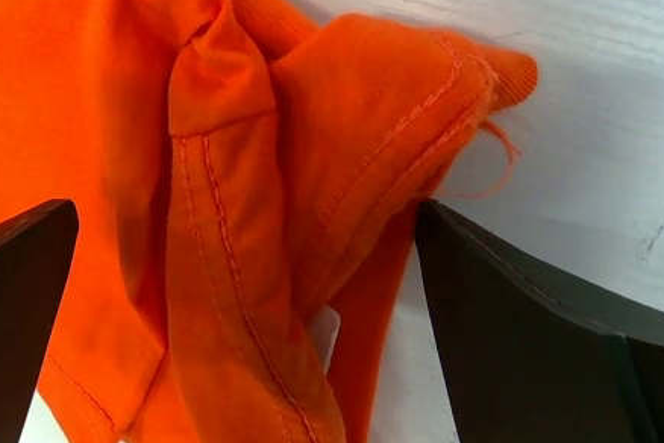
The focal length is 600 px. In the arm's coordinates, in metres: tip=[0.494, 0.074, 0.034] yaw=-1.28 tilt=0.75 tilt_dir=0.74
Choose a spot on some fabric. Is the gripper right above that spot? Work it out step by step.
Fabric: pixel (18, 34)
Spot straight below the gripper: (245, 216)
Error right in the picture ≈ -0.060 m
Error up in the picture ≈ 0.044 m
Picture right, in the arm's axes = (cos(yaw), sin(yaw)) = (cos(-1.28), sin(-1.28)) = (0.287, -0.958)
Picture up, in the arm's axes = (-sin(yaw), cos(yaw)) = (0.958, 0.287)
Move = error right × picture right + error up × picture up = -0.060 × (0.287, -0.958) + 0.044 × (0.958, 0.287) = (0.025, 0.070) m
Target = tip + move = (0.494, 0.074) + (0.025, 0.070) = (0.519, 0.144) m
Distance to move = √(0.025² + 0.070²) = 0.074 m
Lined up (within 0.02 m)? 0.074 ≥ 0.02, so no
